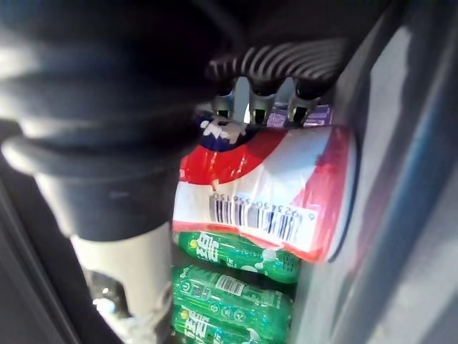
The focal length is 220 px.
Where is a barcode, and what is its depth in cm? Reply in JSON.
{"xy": [226, 283], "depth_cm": 27.2}
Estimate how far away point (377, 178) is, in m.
0.062
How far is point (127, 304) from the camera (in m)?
0.070
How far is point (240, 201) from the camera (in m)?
0.092
